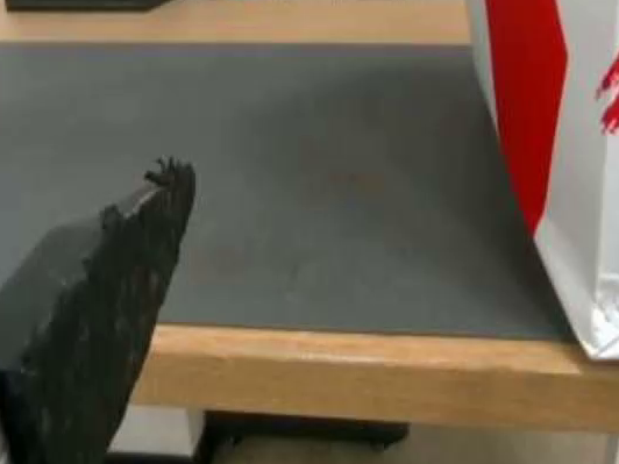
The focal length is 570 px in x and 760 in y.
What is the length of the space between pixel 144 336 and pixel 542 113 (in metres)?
0.179

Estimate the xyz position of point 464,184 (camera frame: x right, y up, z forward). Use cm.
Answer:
(10.3, 2.4, 36.4)

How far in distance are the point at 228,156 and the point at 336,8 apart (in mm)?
414

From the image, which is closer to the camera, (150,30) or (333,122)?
(333,122)

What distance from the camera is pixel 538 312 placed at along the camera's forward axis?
10.59 inches

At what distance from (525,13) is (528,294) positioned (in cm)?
11.0

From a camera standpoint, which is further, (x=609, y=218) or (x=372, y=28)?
(x=372, y=28)

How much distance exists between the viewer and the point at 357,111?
462 mm

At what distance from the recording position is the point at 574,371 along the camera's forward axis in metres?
0.244

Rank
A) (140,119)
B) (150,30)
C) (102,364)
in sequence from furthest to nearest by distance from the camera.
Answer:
(150,30) → (140,119) → (102,364)

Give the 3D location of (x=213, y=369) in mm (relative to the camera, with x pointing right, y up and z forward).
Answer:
(-43, -47, 277)

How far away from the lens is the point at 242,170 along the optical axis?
0.391m

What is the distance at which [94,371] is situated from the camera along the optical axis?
97 mm

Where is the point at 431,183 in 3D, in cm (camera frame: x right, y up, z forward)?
(8.1, 2.4, 36.9)

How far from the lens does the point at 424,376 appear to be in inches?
10.14

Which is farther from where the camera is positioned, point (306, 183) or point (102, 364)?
point (306, 183)

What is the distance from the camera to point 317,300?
0.936 ft

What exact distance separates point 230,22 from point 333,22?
130mm

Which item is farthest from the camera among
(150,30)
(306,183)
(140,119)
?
(150,30)

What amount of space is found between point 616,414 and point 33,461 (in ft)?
0.796

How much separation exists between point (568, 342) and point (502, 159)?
15.4 centimetres

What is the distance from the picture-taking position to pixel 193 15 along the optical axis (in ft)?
2.536

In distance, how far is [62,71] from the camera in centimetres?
58.2
